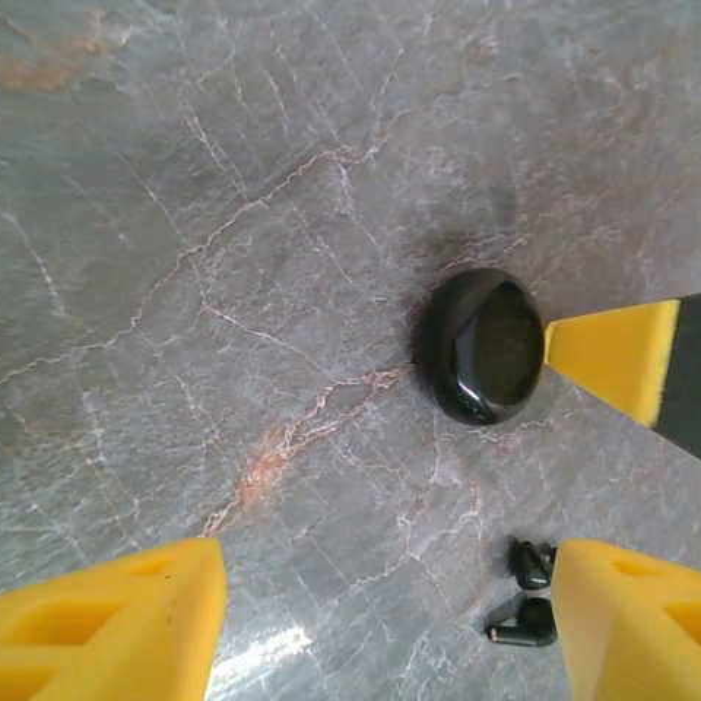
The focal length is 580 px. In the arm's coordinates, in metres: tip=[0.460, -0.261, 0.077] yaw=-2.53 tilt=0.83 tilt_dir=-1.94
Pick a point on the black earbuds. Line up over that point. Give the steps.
Black earbuds: pixel (535, 619)
Where the gripper would land: (221, 492)
Gap right in the image ≈ 0.121 m
Gap up in the image ≈ -0.070 m
Image right, in the arm's axes = (cos(yaw), sin(yaw)) = (cos(-2.53), sin(-2.53)) = (-0.819, -0.574)
Image up, in the arm's axes = (-sin(yaw), cos(yaw)) = (0.574, -0.819)
Move = gap right × image right + gap up × image up = 0.121 × (-0.819, -0.574) + (-0.070) × (0.574, -0.819) = (-0.139, -0.012) m
Target = tip + move = (0.460, -0.261) + (-0.139, -0.012) = (0.321, -0.273) m
Length of the move = √((-0.139)² + (-0.012)²) = 0.140 m
Lined up already (within 0.02 m)? 0.140 ≥ 0.02, so no
